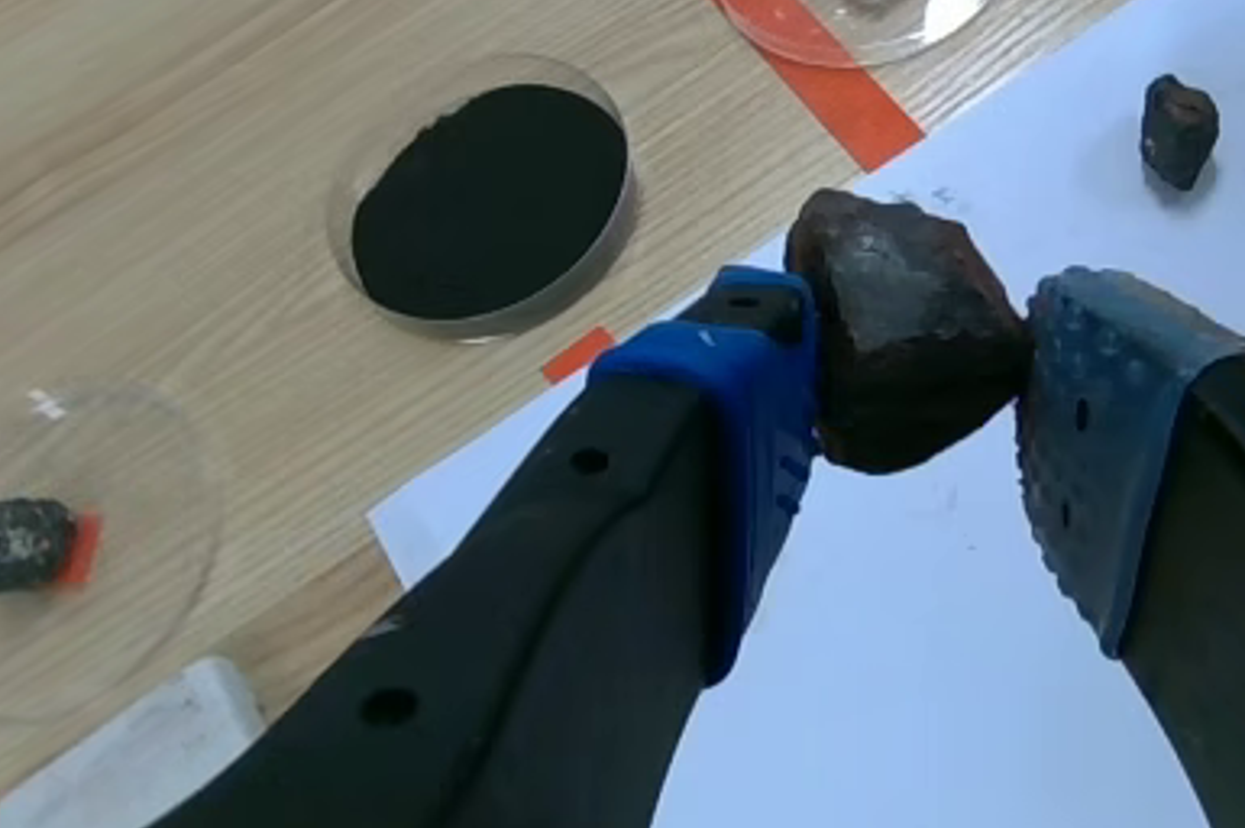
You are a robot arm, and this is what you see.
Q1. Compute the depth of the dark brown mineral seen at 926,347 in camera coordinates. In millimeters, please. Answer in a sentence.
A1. Looking through the camera, the dark brown mineral seen at 926,347 is about 135 mm away.

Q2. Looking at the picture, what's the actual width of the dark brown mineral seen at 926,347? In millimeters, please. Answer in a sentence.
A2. The breadth of the dark brown mineral seen at 926,347 is about 21 mm.

